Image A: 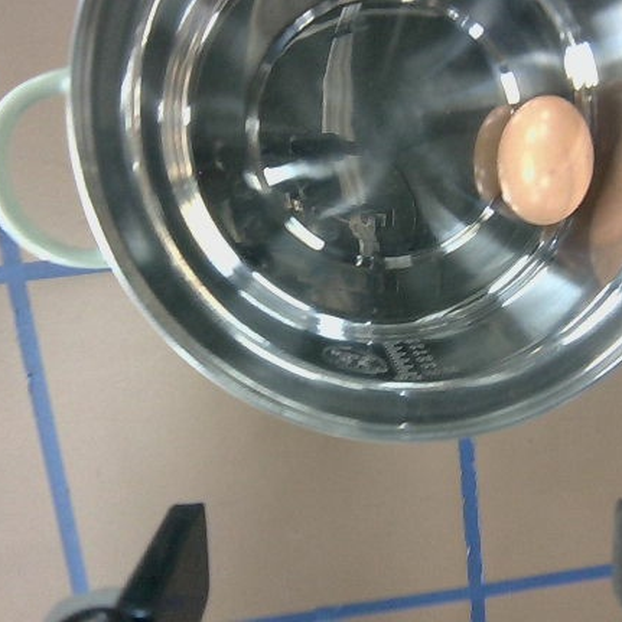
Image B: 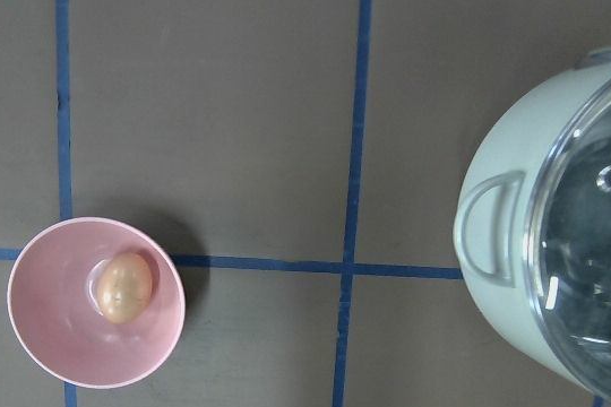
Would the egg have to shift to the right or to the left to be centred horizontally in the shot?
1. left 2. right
2
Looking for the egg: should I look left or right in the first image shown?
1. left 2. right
2
